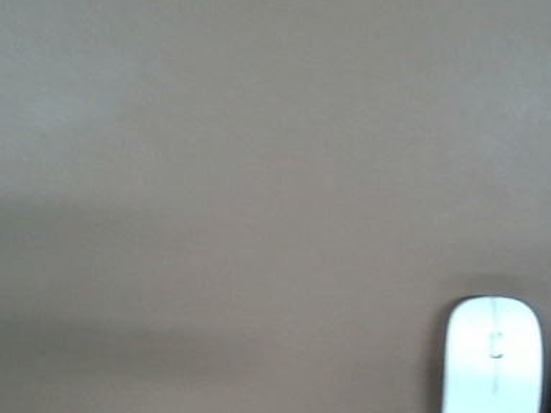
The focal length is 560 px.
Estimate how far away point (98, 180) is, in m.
0.342
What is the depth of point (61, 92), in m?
0.332
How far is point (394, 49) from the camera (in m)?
0.319
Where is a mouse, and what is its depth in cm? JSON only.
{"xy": [492, 379], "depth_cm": 33.3}
